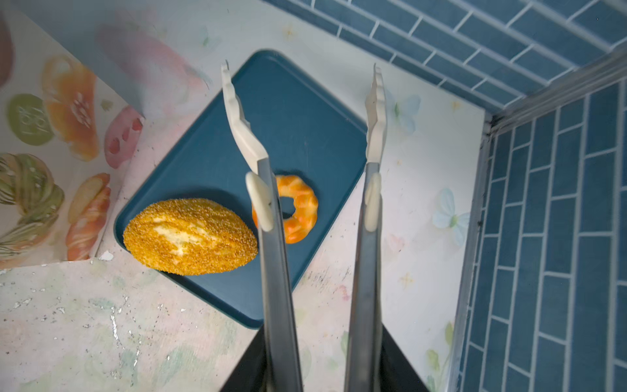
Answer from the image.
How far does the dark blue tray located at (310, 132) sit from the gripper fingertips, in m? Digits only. 0.354
